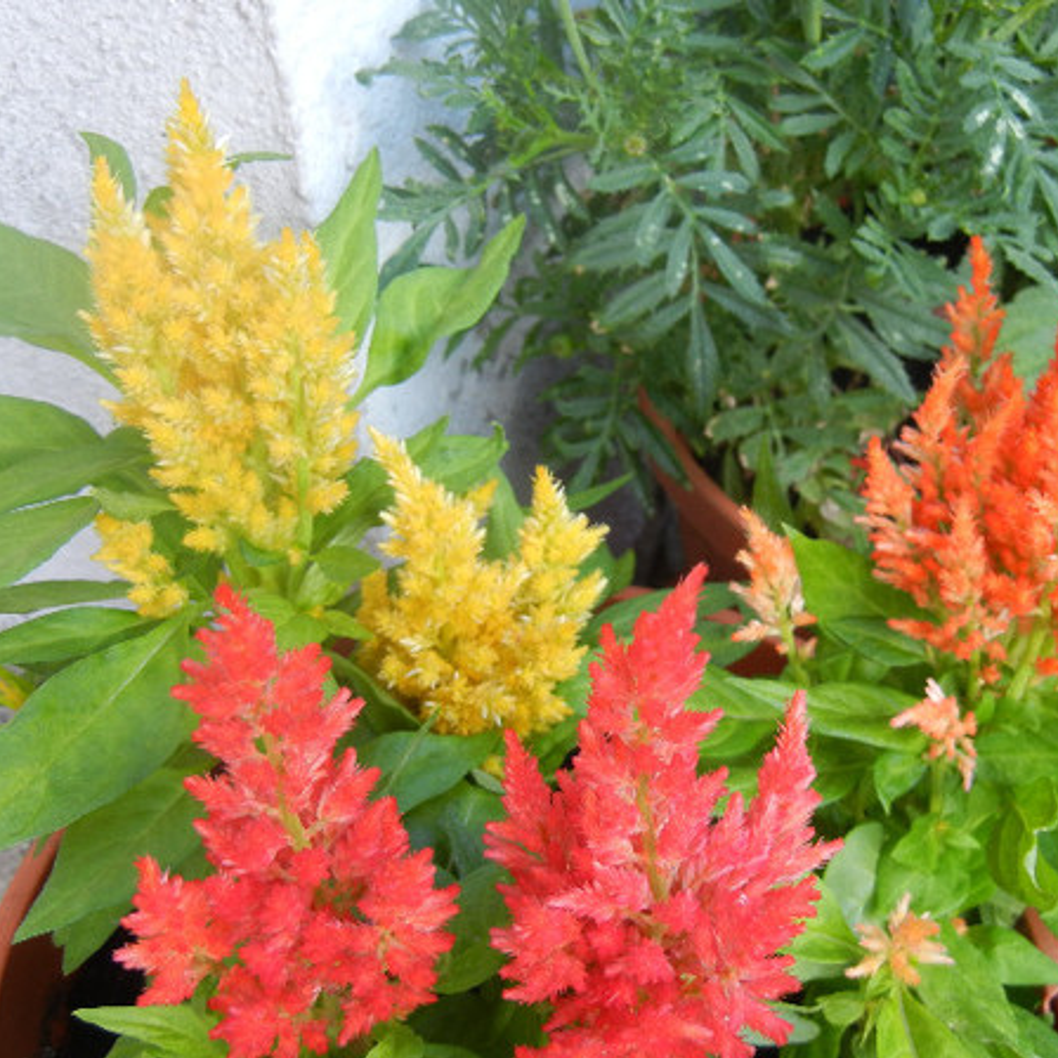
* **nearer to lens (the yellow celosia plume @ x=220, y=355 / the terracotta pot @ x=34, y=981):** the yellow celosia plume
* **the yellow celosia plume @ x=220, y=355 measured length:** 107 mm
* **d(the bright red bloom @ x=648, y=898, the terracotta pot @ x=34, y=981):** 238 mm
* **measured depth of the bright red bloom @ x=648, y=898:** 401 mm
